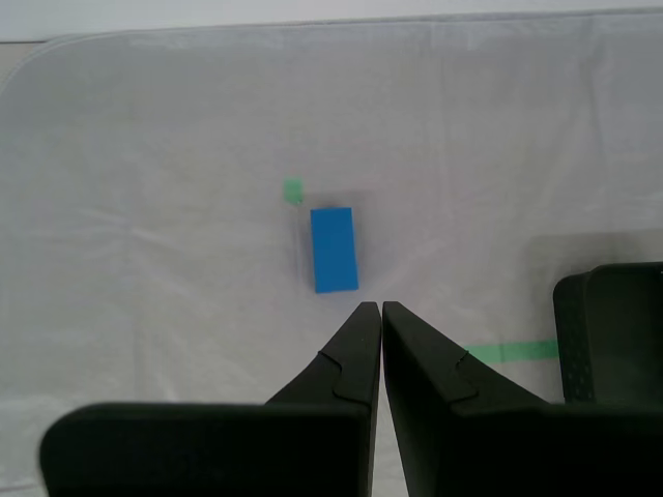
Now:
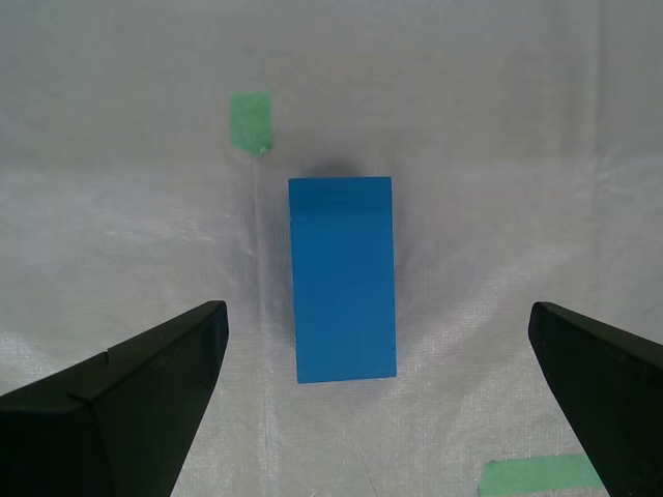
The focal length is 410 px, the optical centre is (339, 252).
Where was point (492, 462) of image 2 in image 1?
hidden
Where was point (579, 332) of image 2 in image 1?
on the gripper
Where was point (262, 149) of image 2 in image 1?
[298, 202]
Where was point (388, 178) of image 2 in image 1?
[350, 208]
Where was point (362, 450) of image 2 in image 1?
hidden
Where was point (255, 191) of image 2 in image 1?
[294, 220]
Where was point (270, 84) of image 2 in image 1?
[300, 174]
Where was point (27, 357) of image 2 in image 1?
[193, 299]
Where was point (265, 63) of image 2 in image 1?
[298, 166]
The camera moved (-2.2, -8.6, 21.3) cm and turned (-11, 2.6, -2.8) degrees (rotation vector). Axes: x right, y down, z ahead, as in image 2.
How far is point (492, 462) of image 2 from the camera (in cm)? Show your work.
Match in image 1: hidden, so can't triangulate
Estimated depth ≈ 20.0 cm
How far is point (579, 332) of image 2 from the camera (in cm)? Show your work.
Match in image 1: it moves with the camera, so can't triangulate
Estimated depth ≈ 8.6 cm
